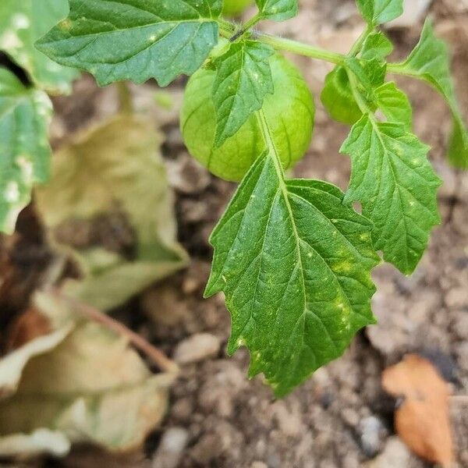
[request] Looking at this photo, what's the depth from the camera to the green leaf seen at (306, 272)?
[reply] Relative to the camera, the green leaf seen at (306, 272) sits at a depth of 21.7 cm.
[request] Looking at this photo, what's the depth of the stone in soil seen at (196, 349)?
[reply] Relative to the camera, the stone in soil seen at (196, 349) sits at a depth of 27.9 cm.
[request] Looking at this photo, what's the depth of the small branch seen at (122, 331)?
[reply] Relative to the camera, the small branch seen at (122, 331) sits at a depth of 27.9 cm.
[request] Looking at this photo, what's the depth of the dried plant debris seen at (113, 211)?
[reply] Relative to the camera, the dried plant debris seen at (113, 211) sits at a depth of 30.5 cm.
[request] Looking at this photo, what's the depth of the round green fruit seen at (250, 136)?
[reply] Relative to the camera, the round green fruit seen at (250, 136) sits at a depth of 22.2 cm.
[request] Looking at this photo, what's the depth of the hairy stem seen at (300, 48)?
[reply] Relative to the camera, the hairy stem seen at (300, 48) sits at a depth of 21.9 cm.
